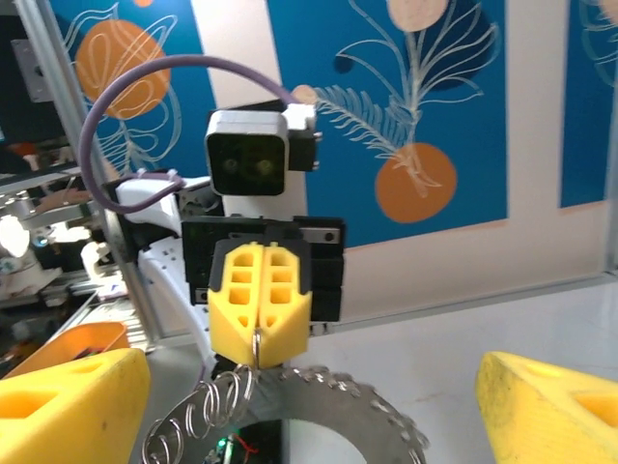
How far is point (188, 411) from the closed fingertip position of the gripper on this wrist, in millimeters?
98

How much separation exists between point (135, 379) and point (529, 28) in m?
0.83

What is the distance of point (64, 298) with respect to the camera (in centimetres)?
115.9

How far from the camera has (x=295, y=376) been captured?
17.2 centimetres

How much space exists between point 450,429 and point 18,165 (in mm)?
932

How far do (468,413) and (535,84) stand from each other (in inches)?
23.28

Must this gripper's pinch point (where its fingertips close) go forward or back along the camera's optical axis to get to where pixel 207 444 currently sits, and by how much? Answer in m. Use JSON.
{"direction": "forward", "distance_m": 0.069}

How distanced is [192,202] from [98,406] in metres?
0.30

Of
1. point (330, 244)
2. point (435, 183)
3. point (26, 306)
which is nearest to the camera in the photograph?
point (330, 244)

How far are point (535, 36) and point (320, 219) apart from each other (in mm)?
680

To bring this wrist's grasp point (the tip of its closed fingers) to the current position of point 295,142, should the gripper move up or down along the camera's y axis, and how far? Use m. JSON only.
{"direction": "up", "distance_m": 0.082}

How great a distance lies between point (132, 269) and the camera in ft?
2.54

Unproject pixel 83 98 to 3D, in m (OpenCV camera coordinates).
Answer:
(-0.403, -0.241, 0.678)

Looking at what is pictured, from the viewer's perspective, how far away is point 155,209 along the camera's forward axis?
44.6 cm

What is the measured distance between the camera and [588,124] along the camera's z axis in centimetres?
73.1

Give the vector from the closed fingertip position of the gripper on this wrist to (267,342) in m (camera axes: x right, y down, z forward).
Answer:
(-0.019, 0.015, 0.073)

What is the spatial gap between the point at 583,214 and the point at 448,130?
1.186 ft

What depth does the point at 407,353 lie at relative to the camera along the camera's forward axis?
65.1 centimetres

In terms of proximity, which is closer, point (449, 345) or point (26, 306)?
point (449, 345)

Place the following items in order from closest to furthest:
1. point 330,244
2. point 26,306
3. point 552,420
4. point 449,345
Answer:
point 552,420 → point 330,244 → point 449,345 → point 26,306

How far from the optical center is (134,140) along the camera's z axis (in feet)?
2.33

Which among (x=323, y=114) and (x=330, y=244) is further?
(x=323, y=114)

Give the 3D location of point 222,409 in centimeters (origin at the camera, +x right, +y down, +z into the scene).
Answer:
(-3.7, 7.7, 16.4)

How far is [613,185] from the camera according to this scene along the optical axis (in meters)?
0.77

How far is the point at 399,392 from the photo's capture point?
1.877 feet

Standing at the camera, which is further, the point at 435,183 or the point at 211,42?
the point at 435,183

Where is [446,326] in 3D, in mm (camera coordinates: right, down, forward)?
(258, 174, 700)
